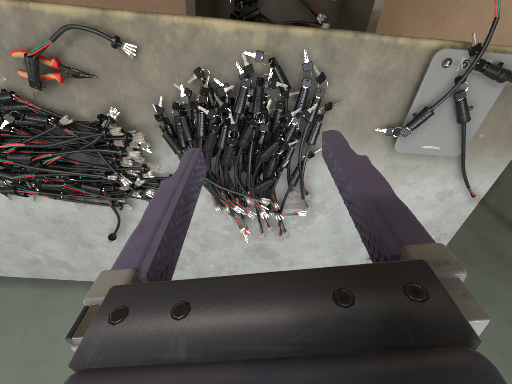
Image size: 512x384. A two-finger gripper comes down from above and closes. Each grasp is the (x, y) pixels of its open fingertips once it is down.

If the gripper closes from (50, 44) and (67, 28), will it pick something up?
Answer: No

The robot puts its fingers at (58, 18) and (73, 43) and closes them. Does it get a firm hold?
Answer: Yes

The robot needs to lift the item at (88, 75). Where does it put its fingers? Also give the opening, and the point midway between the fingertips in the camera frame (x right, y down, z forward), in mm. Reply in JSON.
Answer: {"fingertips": [[50, 34], [82, 82]], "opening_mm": 90, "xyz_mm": [-378, -266, 506]}

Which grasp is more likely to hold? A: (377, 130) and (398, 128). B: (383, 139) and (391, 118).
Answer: B

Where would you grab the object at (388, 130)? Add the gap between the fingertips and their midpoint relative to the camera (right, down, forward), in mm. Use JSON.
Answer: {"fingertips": [[384, 140], [389, 118]], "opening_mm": 53, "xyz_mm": [304, -145, 586]}

